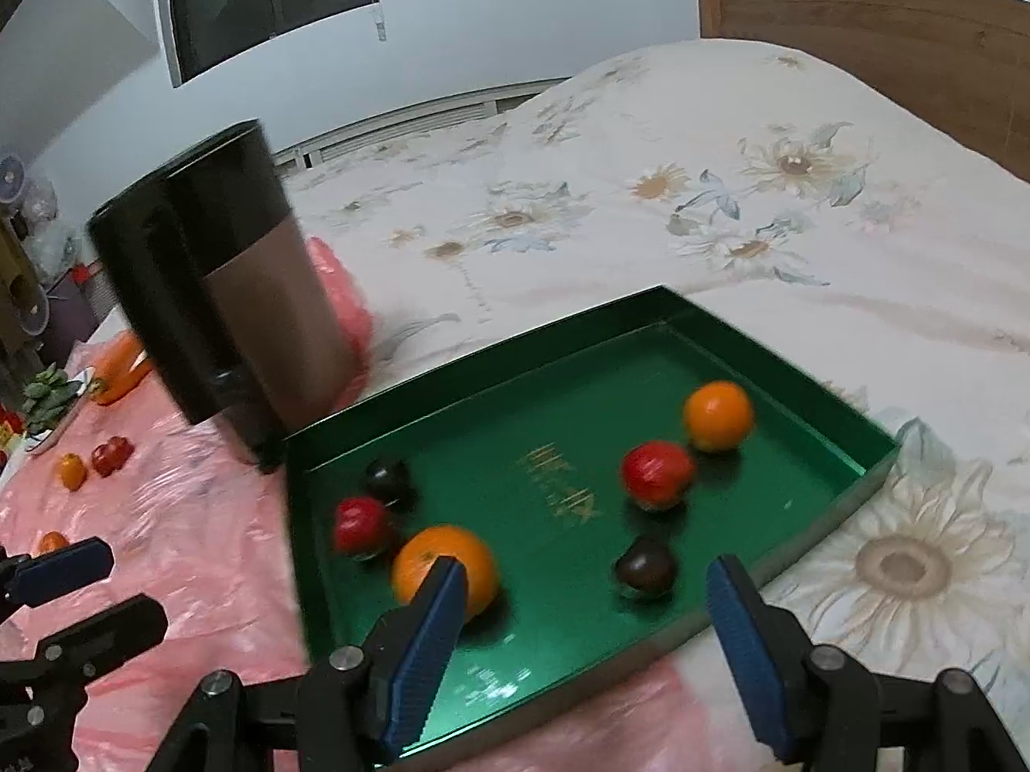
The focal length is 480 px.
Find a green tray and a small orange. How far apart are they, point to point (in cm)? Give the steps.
Green tray: at (512, 438), depth ≈ 29.3 cm
Small orange: at (718, 414), depth ≈ 25.0 cm
Difference across the image ≈ 11.7 cm
Depth difference = 29.3 - 25.0 = 4.3 cm
Distance = √(difference across the image² + depth difference²) = √(11.7² + 4.3²) = 12.5 cm
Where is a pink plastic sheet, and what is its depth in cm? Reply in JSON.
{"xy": [632, 770], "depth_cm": 14.9}
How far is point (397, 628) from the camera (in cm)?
8.5
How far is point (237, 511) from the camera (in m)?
0.263
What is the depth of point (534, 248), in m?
0.475
